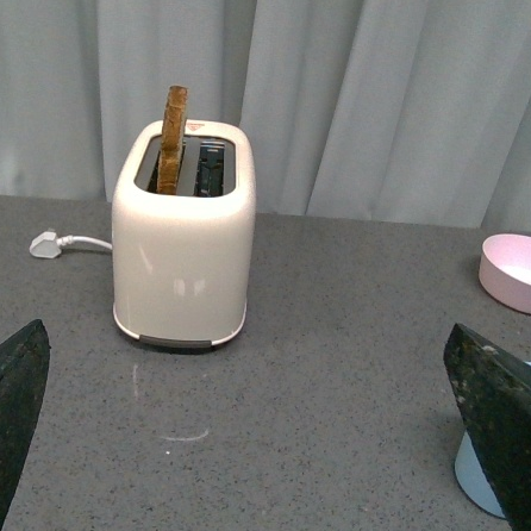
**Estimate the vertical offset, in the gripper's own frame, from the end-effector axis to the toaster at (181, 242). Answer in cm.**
Down 12.2 cm.

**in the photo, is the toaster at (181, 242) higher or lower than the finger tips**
Higher.

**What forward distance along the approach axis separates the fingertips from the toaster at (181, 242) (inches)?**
10.4 in.

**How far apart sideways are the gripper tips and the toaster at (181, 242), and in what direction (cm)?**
Left 2.4 cm.

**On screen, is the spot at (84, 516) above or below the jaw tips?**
Below.

